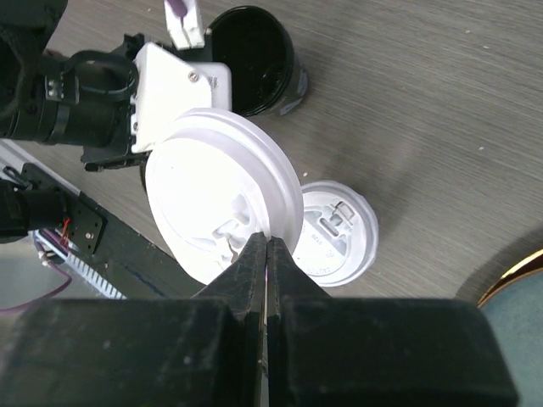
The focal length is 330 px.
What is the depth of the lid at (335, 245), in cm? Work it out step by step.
True size ≈ 8.6 cm
Endpoints: (330, 286), (344, 184)
Size in pixels = √((344 - 330)² + (286 - 184)²) = 103 px
Depth = focal length × true size / size in pixels = 330 × 8.6 / 103 = 27.6 cm
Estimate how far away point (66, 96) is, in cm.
19.2
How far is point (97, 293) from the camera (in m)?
0.527
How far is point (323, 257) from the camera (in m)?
0.274
